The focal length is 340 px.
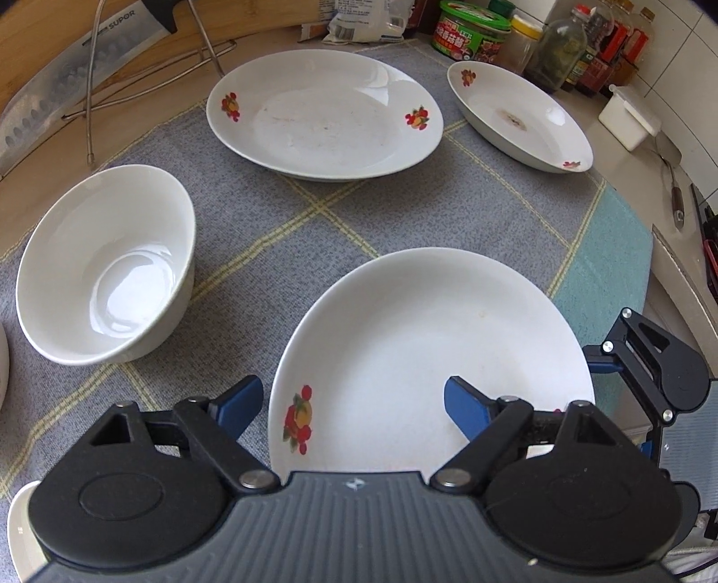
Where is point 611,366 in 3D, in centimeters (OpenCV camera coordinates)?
(15.9, 4.0, 16.1)

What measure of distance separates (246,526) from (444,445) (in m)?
0.14

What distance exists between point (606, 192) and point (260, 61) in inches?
15.90

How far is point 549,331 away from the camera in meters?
0.18

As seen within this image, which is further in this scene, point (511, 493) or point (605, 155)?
point (605, 155)

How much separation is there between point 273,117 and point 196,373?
0.20 meters

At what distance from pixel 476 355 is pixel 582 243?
0.583 ft

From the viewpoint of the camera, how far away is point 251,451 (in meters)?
0.15

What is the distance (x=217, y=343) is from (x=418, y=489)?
141 millimetres

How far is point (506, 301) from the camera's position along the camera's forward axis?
18.6 centimetres

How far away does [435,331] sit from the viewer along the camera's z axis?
0.19 meters

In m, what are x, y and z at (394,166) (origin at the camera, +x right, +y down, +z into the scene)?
(0.026, -0.092, 0.216)

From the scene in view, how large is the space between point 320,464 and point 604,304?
0.26 meters

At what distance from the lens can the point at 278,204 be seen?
0.692 feet

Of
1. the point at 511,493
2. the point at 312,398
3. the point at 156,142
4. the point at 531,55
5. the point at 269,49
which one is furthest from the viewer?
the point at 531,55

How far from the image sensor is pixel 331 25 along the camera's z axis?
307mm

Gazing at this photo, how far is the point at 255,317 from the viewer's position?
17.8 cm

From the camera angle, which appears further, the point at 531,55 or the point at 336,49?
the point at 531,55

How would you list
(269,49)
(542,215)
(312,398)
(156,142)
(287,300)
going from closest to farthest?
1. (312,398)
2. (287,300)
3. (156,142)
4. (542,215)
5. (269,49)

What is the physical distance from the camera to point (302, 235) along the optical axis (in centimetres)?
20.5

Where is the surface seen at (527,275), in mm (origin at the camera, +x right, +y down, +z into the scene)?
(129, -20, 228)

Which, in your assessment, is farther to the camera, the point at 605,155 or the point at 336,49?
the point at 605,155

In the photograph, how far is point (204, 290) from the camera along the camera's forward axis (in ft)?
0.59
